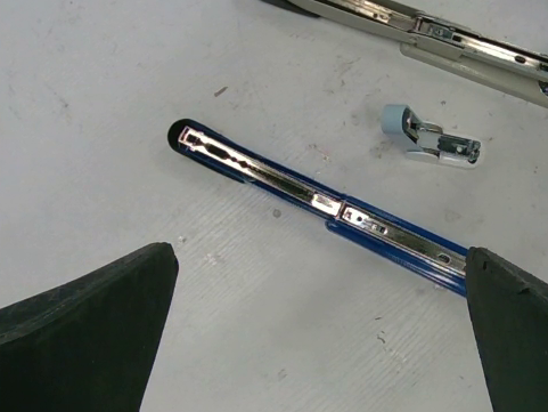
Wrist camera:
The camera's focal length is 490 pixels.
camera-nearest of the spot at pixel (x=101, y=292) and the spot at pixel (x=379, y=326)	the spot at pixel (x=101, y=292)
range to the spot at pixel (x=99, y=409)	0.109 m
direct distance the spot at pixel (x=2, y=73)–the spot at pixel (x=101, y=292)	0.386 m
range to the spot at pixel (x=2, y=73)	0.425 m
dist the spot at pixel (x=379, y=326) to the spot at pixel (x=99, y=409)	0.312 m
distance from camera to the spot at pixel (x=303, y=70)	0.410 m
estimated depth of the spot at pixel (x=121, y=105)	0.417 m
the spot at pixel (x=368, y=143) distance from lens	0.402 m
